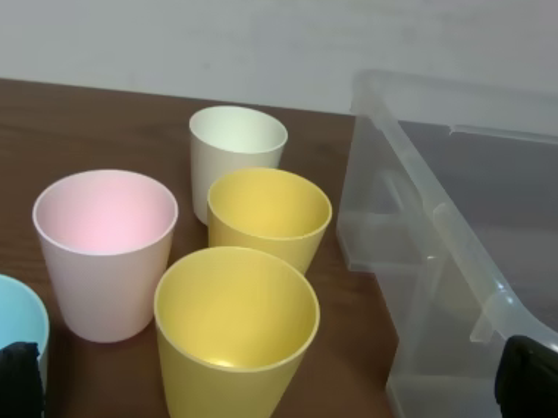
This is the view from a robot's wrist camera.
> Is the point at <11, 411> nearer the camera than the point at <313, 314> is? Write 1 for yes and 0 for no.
1
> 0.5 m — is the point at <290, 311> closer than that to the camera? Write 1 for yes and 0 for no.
1
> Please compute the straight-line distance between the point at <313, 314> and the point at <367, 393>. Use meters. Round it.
roughly 0.10 m
